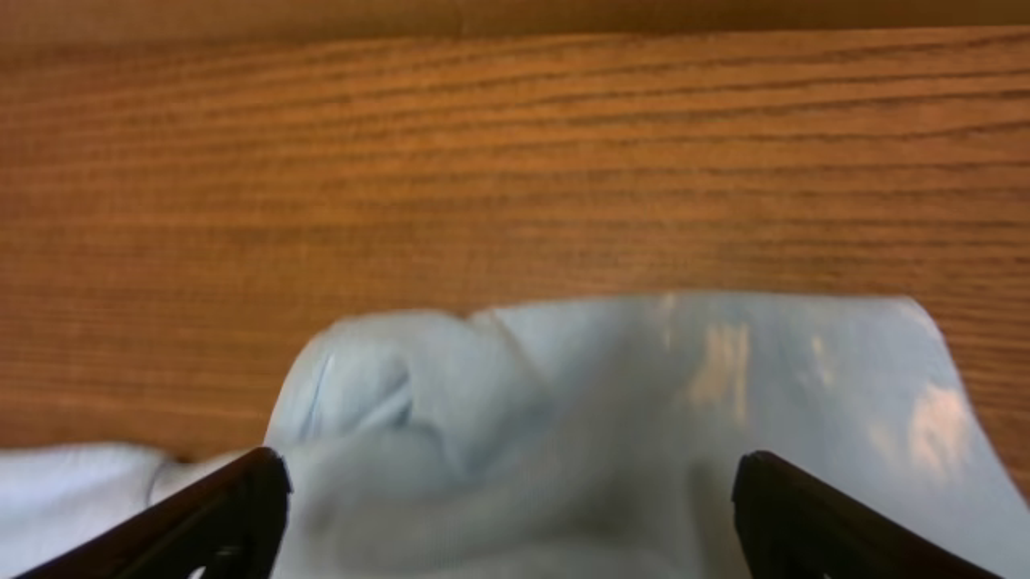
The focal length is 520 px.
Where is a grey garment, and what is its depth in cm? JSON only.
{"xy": [512, 441], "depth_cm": 12.9}
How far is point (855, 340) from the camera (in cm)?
13.1
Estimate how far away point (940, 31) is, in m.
0.157
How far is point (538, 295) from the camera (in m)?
0.151
